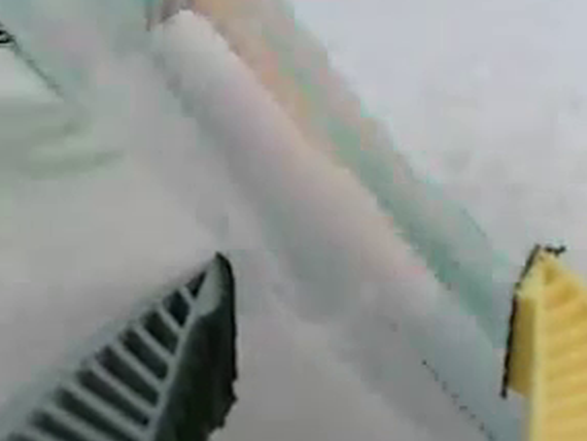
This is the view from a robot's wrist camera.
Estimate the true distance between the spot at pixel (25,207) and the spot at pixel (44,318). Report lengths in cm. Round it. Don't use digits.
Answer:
Three centimetres.
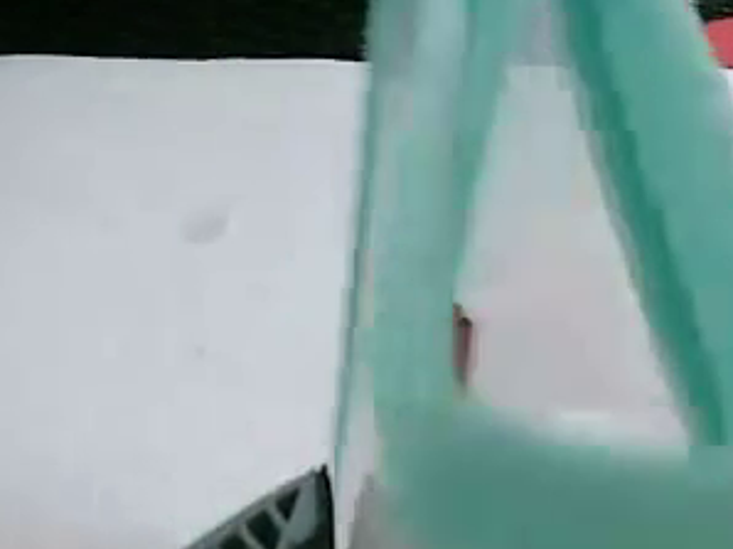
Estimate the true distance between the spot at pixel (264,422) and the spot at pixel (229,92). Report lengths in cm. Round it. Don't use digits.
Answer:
Seventeen centimetres.
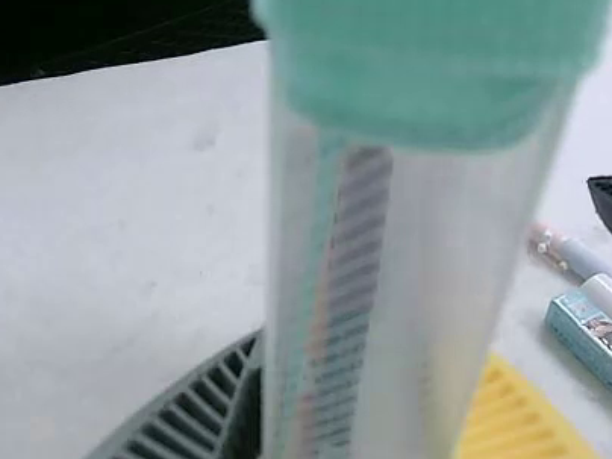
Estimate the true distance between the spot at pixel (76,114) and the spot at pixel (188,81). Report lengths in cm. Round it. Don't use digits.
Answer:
Seven centimetres.
